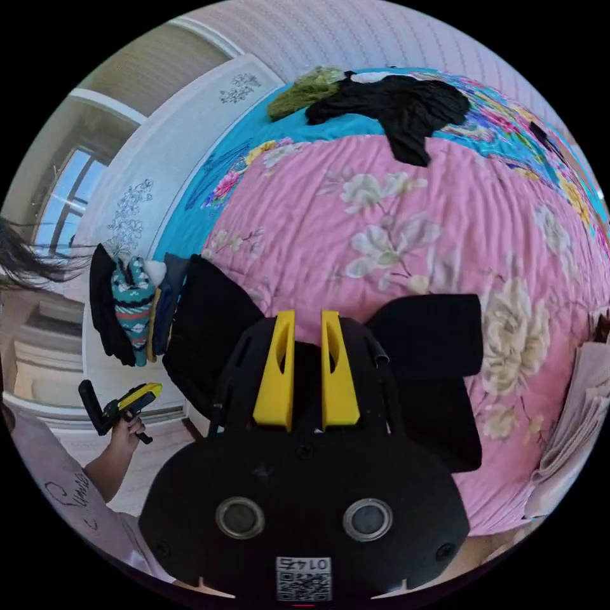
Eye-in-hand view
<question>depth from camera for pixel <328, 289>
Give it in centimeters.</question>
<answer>26.6 cm</answer>
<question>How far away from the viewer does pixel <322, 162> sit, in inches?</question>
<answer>12.4 in</answer>
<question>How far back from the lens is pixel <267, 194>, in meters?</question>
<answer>0.366 m</answer>
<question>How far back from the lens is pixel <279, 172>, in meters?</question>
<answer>0.366 m</answer>
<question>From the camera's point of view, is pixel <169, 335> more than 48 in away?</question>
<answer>No</answer>
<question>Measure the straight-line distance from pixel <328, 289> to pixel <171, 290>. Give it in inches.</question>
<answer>19.4 in</answer>
